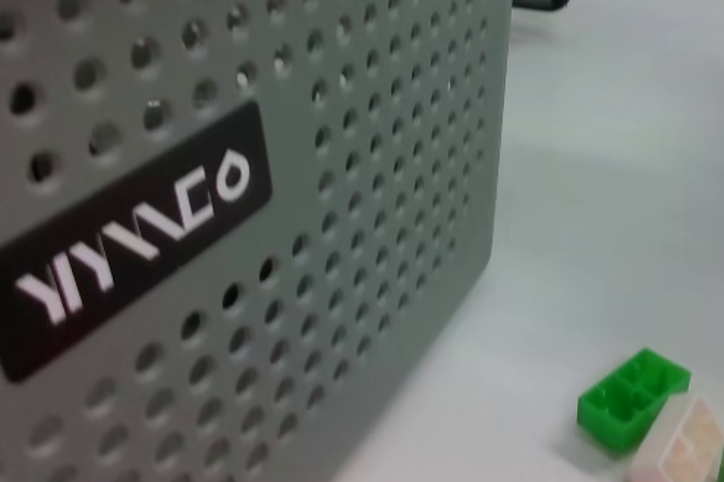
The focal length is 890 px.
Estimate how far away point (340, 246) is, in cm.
19.8
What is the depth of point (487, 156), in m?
0.27
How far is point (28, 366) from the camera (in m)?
0.13
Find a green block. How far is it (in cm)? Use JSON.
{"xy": [619, 410], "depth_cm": 24.4}
